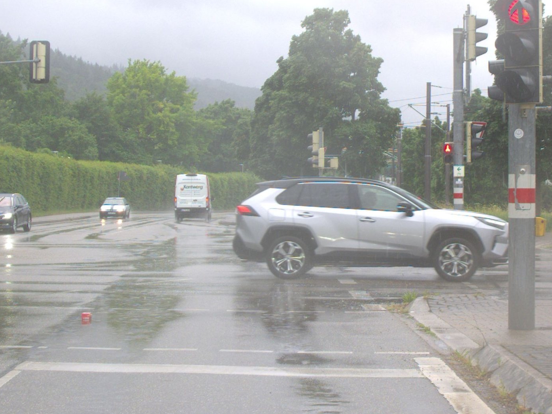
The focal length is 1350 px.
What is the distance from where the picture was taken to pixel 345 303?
865 inches

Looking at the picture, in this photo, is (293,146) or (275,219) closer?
(275,219)

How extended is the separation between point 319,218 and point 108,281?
3548 millimetres

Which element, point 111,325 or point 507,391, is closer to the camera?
point 507,391

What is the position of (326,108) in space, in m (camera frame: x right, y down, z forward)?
(2.17, -4.25, 58.95)

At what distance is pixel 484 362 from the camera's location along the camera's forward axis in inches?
452

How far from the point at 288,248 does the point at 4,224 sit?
29.3 meters

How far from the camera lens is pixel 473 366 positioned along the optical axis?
11.4 m

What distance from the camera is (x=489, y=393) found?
10.1 m

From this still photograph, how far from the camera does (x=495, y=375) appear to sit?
10758 millimetres

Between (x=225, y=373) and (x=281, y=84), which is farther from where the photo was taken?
(x=281, y=84)

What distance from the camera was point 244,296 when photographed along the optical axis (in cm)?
2257

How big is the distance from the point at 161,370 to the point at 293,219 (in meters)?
10.9

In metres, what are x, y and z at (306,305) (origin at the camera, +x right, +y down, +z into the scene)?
(0.50, 1.59, 22.01)

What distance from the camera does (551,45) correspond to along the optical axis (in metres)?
50.7

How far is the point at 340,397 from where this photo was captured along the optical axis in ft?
32.8

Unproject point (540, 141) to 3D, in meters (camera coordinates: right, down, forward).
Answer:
(10.11, -2.49, 51.87)

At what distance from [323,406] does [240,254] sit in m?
12.6

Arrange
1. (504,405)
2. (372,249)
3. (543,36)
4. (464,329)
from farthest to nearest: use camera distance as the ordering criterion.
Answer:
(543,36), (372,249), (464,329), (504,405)

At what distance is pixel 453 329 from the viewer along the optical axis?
568 inches

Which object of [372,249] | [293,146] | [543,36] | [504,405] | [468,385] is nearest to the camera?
[504,405]

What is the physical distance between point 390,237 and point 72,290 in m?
5.21

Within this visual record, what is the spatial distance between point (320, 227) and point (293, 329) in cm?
169
